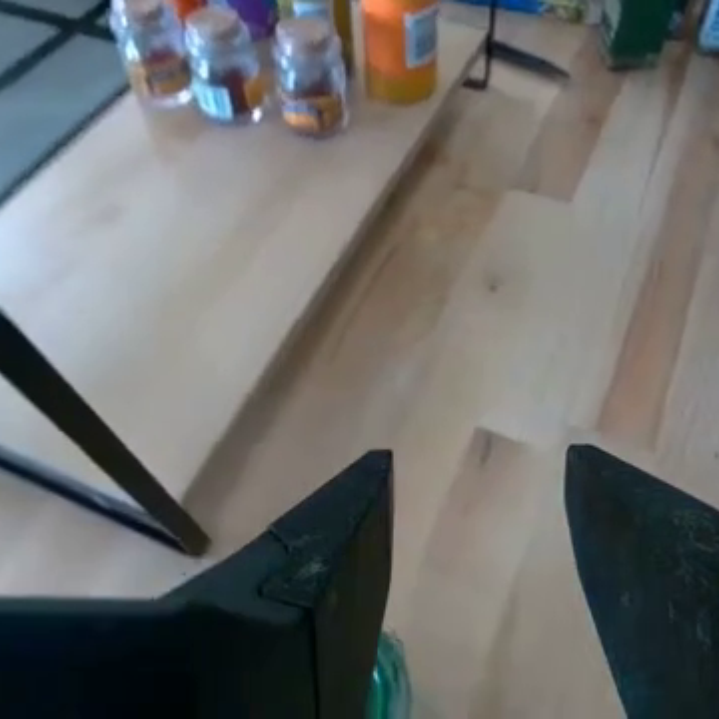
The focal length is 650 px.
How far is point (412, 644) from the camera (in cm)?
27.6
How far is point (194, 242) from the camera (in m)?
0.347
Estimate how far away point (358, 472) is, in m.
0.094
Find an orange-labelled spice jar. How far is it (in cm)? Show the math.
Location: (384, 46)
Endpoints: (366, 51), (436, 51)
Span in pixels = 436 − 366 = 70 px
True span ≈ 4.3 cm
Depth = focal length × true span / span in pixels = 650 × 4.3 / 70 = 39.9 cm
